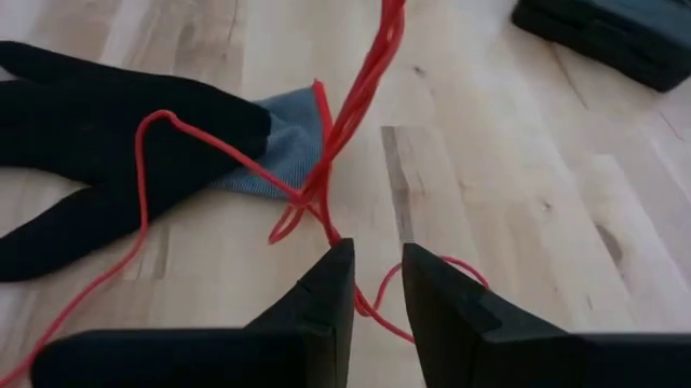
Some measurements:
(1) Which one is closer up, the spot at pixel (418, 15) or the spot at pixel (116, 114)?
Solution: The spot at pixel (116, 114)
(2) Depth to the spot at pixel (592, 161), please. Roughly is fine.
Solution: 247 mm
(3) Need the farther of the spot at pixel (19, 201) and the spot at pixel (334, 21) from the camera.
Solution: The spot at pixel (334, 21)
